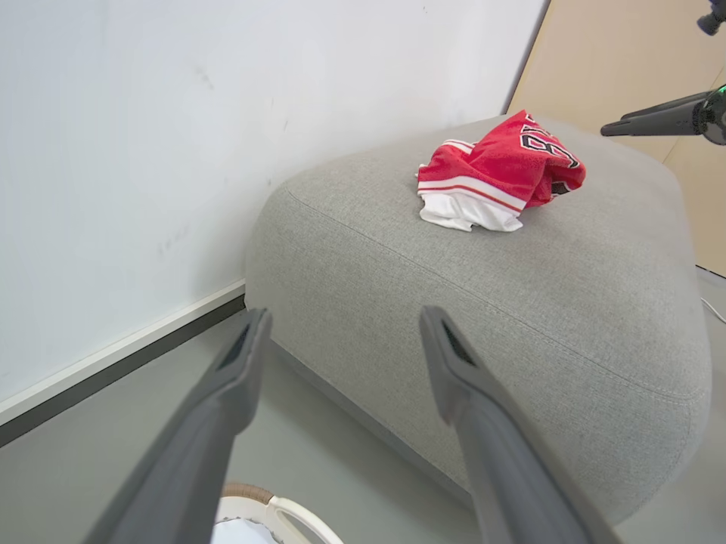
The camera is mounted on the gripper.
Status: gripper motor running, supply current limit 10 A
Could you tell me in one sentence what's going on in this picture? A robot's gripper fingers reach into view in front of a grey upholstered seat with a crumpled red and white garment on top, while another dark gripper is visible at the right.
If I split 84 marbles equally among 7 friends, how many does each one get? Each friend gets 12 marbles.
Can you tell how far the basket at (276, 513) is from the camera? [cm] 33.6 centimetres
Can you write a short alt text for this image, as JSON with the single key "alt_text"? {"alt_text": "Gripper fingers in front of a grey padded seat with a crumpled red and white garment lying on it"}
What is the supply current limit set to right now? 10 A
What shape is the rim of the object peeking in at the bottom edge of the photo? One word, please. Round
